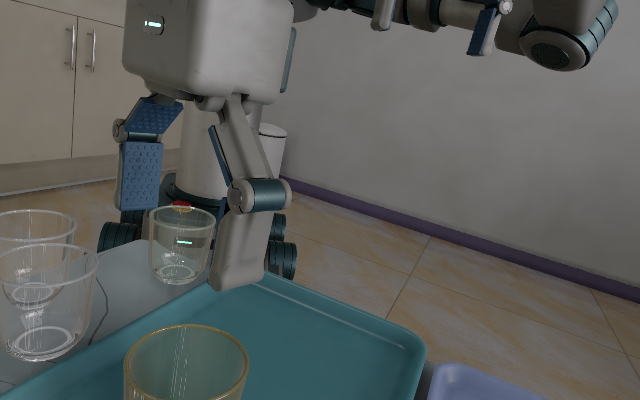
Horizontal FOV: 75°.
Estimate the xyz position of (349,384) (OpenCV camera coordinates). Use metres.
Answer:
(0.026, 0.161, 0.360)

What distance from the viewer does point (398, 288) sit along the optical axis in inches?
63.21

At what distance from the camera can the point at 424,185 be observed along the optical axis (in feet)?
7.569

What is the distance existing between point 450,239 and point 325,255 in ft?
2.885

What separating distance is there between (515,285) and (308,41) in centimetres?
171.3

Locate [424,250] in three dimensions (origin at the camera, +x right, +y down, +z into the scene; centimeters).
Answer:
(52.6, 25.4, 208.3)

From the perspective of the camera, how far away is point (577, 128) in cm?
198.0

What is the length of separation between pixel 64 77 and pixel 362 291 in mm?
1455

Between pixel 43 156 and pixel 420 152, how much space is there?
1787 millimetres

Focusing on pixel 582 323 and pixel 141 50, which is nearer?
pixel 141 50

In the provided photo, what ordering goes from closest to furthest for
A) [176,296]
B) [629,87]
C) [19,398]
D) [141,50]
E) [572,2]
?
1. [141,50]
2. [19,398]
3. [176,296]
4. [572,2]
5. [629,87]

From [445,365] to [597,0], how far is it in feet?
1.529

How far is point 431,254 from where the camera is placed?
2049 millimetres

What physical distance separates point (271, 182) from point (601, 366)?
162.1 centimetres

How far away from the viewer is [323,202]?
8.273 ft

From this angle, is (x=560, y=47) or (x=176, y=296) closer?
(x=176, y=296)

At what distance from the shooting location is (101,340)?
32.6 centimetres

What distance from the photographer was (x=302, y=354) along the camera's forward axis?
0.386 meters

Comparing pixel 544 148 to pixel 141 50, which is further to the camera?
pixel 544 148

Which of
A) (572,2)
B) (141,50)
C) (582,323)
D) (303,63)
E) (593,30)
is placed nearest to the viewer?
(141,50)

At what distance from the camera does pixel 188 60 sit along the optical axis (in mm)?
169

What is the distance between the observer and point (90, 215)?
1647 mm

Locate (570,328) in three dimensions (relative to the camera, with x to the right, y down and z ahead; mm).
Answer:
(963, 494, 1590)
